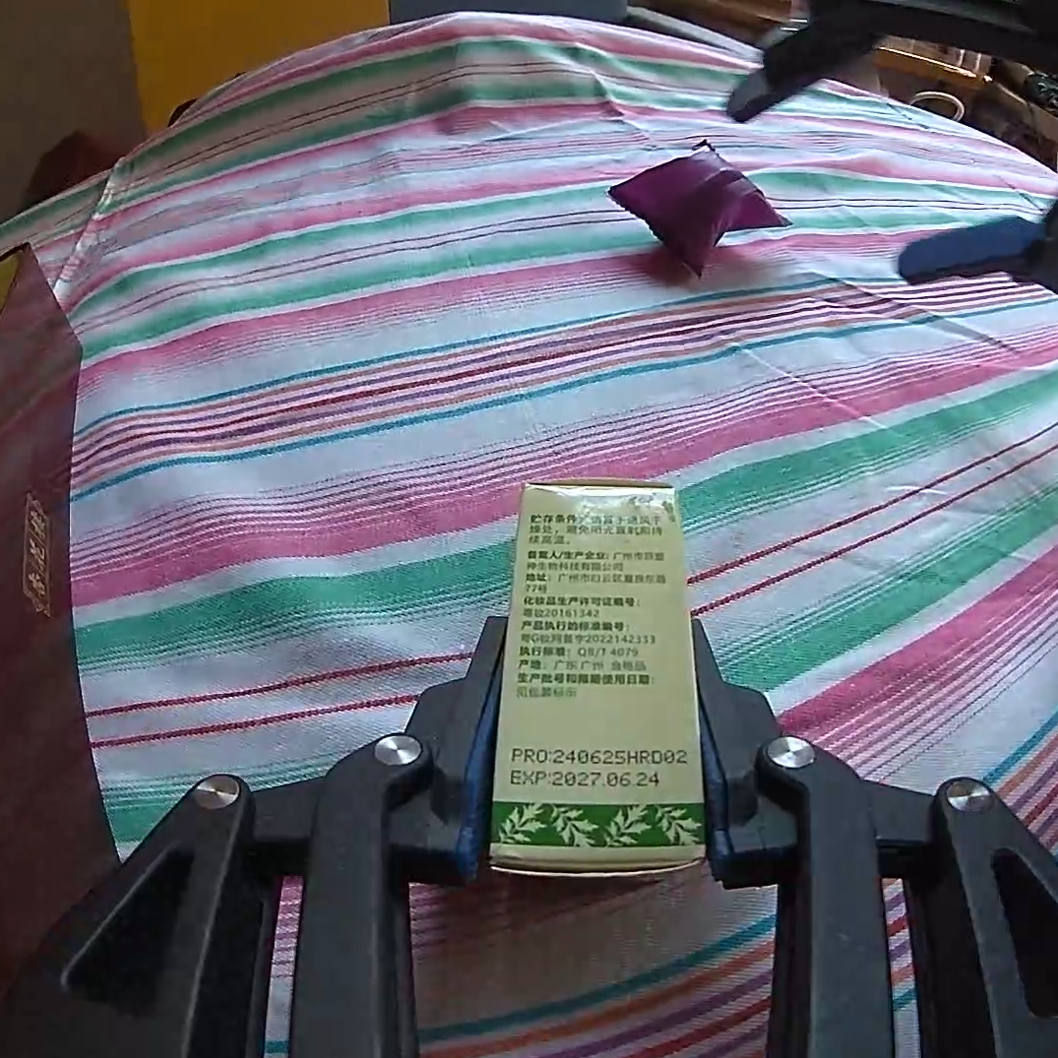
Not the length, the width: how wide is the green carton @ (596, 666)? Roughly is fine. Don't use digits.

One inch.

Which has the larger depth value, the striped tablecloth @ (900, 478) or the green carton @ (596, 666)?

The striped tablecloth.

How far do you reckon the striped tablecloth @ (900, 478) is from the green carton @ (596, 666)? Roughly is fine. Don't use digits.

Five inches.

